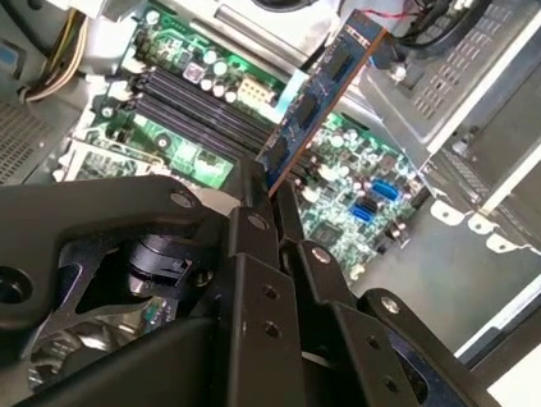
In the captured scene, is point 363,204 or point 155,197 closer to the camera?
point 155,197

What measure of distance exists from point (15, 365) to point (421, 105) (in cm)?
23.5

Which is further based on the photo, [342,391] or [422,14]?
[422,14]

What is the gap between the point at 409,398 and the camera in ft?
0.269

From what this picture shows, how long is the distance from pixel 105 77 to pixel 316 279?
27.0 cm

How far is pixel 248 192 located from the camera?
0.466ft

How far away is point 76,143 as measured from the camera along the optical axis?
0.330 m

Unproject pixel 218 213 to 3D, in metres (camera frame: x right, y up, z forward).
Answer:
(-0.013, -0.002, 0.124)

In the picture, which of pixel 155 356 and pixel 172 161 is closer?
pixel 155 356

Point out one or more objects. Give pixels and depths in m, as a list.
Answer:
- ram (322, 101): 0.143 m

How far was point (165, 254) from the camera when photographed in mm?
105

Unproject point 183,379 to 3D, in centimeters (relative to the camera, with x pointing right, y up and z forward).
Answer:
(-1.3, -2.6, 7.3)

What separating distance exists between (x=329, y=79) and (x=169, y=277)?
0.072m

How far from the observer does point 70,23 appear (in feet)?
1.047

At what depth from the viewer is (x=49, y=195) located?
89mm

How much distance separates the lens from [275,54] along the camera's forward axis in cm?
34.6

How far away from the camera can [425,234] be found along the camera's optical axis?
0.380 metres

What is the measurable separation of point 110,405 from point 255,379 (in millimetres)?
20
